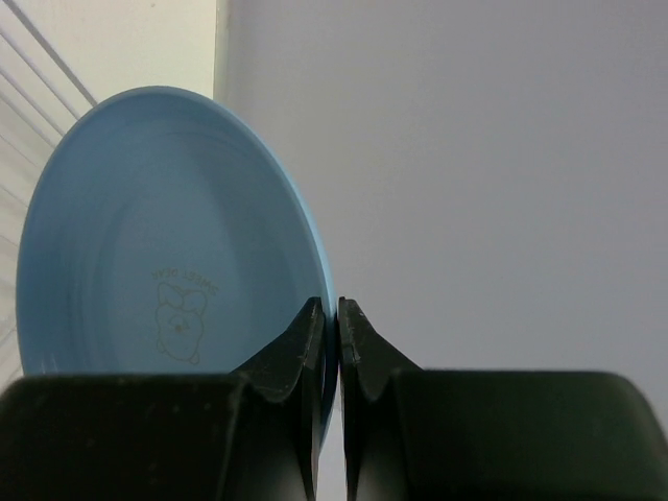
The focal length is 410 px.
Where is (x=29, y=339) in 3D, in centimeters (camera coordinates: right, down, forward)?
(-15.1, 4.6, 20.4)

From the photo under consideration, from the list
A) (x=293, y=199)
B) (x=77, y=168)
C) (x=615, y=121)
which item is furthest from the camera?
(x=615, y=121)

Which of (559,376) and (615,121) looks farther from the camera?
(615,121)

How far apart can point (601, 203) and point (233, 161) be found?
1.156ft

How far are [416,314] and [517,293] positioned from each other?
11.7 centimetres

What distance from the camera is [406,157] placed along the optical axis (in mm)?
453

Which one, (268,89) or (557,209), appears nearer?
(557,209)

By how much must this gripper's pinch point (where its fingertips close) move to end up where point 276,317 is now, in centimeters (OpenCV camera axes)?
(-2.4, 1.0, 3.4)

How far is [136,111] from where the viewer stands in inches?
7.10

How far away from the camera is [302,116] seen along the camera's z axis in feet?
1.654

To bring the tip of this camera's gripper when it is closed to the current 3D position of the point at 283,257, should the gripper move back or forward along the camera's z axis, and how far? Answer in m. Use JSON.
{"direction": "forward", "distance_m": 0.027}

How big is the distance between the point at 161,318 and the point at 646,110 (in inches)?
16.02

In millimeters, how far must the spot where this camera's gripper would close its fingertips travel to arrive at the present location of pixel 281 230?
44

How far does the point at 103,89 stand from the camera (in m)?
0.394

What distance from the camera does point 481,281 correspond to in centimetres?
44.8

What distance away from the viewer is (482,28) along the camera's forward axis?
0.385 meters

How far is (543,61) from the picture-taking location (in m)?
0.369

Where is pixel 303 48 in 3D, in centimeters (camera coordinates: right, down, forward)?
(-3.2, -23.5, 48.0)

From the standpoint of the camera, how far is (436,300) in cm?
47.9

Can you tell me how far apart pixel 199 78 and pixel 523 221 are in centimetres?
40.4

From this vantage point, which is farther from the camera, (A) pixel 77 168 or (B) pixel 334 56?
(B) pixel 334 56

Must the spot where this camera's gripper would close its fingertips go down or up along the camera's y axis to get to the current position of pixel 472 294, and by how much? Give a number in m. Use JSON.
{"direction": "down", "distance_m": 0.030}

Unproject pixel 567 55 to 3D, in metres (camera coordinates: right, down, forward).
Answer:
(0.209, -0.171, 0.359)

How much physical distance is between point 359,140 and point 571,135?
8.43 inches

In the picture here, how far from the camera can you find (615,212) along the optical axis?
37.1 cm

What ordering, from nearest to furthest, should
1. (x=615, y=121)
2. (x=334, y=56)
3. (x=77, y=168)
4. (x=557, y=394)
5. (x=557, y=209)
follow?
(x=557, y=394) < (x=77, y=168) < (x=615, y=121) < (x=557, y=209) < (x=334, y=56)

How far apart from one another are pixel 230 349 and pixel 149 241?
0.067 m
